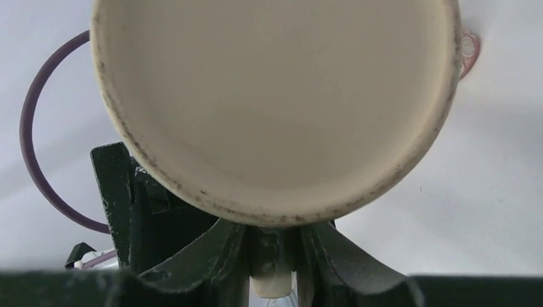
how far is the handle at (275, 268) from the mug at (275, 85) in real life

about 6.3cm

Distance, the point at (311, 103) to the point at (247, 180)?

about 2.4cm

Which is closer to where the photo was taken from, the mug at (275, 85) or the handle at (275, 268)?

the mug

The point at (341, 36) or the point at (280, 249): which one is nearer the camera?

the point at (341, 36)

